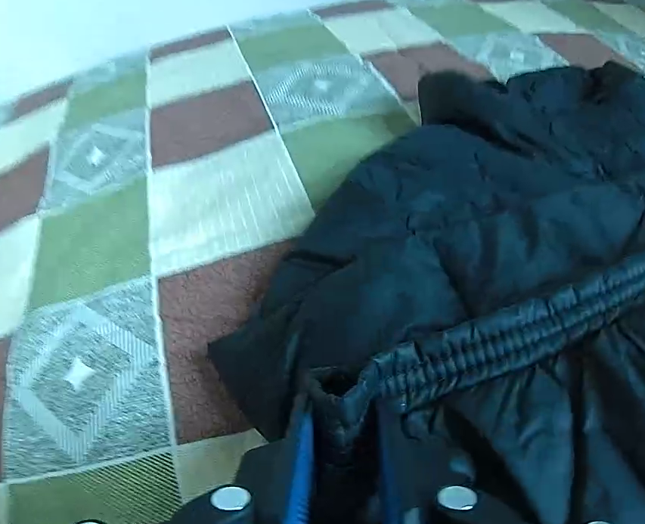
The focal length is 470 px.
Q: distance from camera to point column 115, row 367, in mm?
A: 208 mm, roughly.
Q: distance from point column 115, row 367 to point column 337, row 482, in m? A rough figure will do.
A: Close to 0.14 m.
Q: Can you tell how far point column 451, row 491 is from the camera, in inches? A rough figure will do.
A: Depth: 3 in.
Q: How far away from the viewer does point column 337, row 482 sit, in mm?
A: Maybe 115 mm.
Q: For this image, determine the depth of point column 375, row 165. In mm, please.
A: About 240 mm from the camera.
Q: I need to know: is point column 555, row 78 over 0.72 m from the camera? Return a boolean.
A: false
